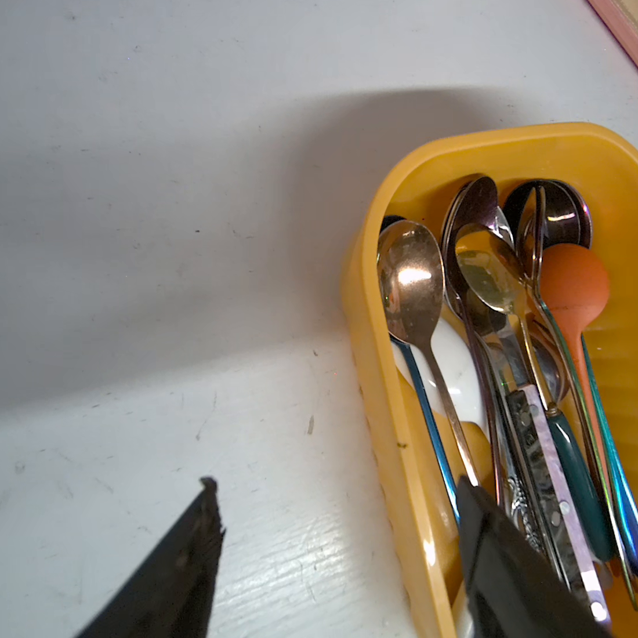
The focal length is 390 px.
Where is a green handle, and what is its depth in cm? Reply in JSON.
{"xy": [587, 503], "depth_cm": 20.1}
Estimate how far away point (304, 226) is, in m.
0.197
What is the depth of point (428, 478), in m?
0.198
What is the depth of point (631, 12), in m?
0.282
